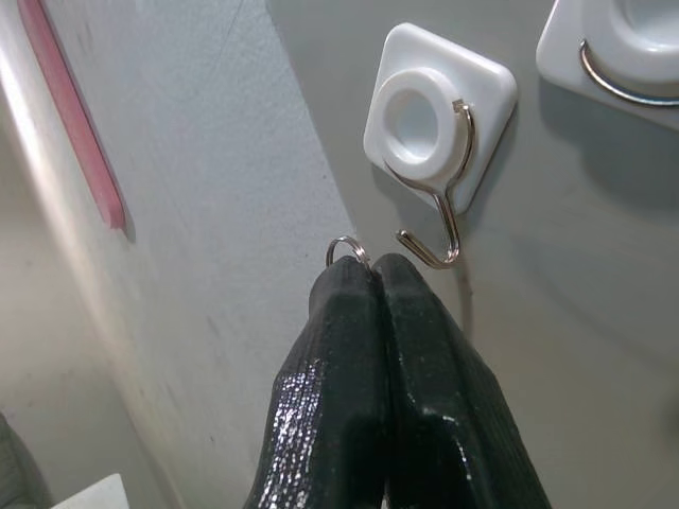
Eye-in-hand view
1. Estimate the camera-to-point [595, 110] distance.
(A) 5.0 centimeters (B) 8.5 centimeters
B
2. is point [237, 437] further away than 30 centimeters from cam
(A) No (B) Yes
B
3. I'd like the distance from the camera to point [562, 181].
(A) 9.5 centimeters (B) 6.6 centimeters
A
